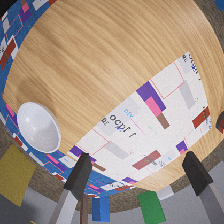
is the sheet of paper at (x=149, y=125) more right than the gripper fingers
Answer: Yep
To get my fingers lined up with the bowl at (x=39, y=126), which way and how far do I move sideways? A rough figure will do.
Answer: 17 cm left
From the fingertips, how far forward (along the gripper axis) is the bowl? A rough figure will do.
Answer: 5 cm
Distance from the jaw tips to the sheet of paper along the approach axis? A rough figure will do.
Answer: 9 cm
